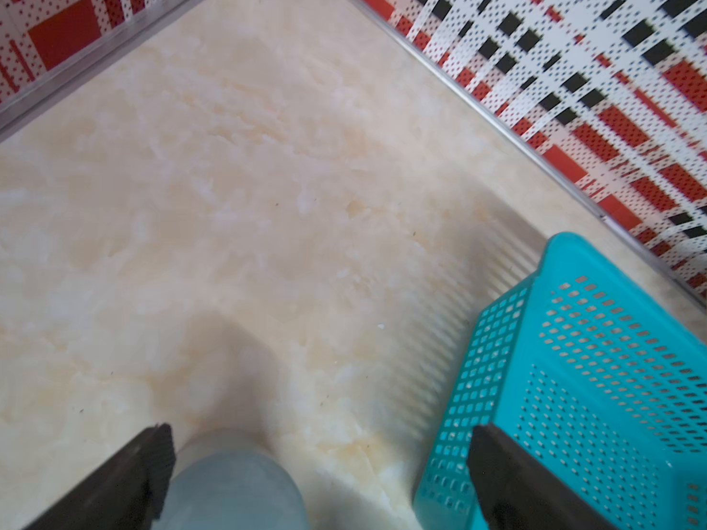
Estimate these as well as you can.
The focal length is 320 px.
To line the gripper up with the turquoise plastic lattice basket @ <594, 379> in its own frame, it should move 28.4 centimetres to the right and 16.4 centimetres down.
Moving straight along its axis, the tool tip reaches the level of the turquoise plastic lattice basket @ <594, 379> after 18.3 centimetres.
